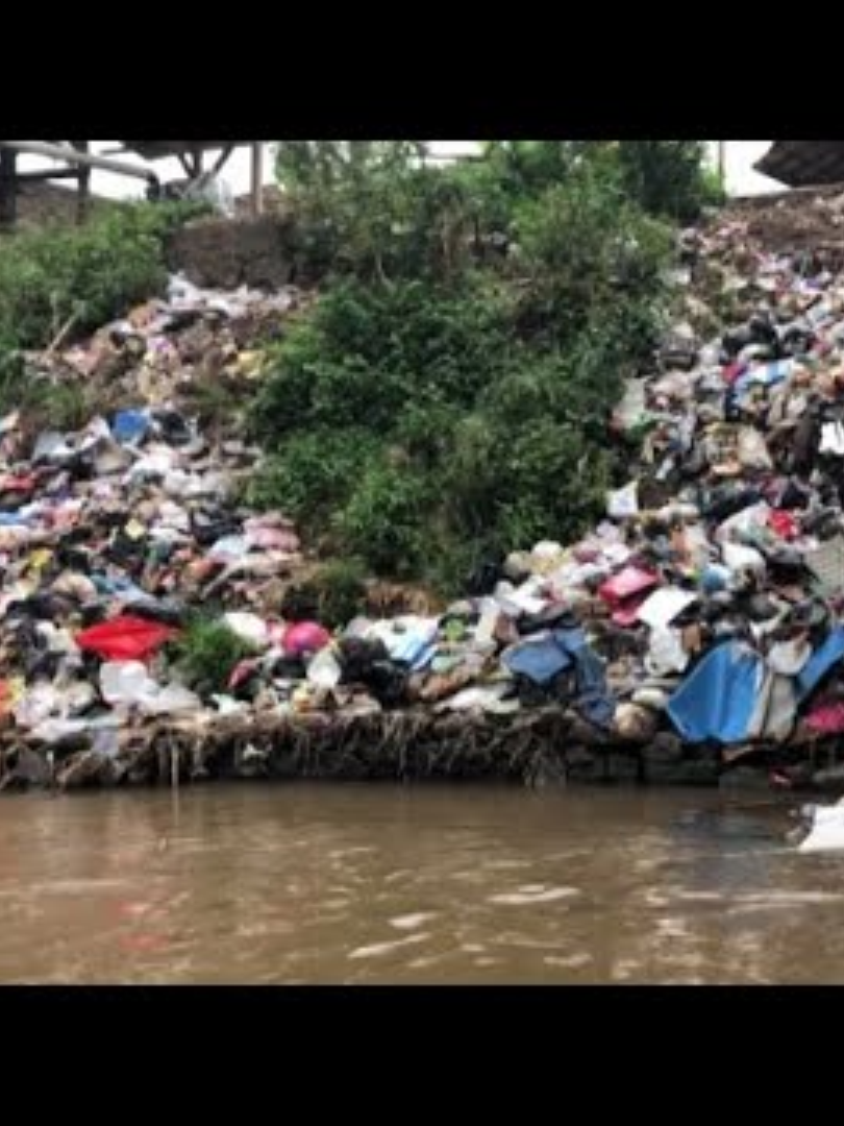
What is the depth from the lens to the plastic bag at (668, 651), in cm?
742.6
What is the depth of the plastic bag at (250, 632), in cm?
850.0
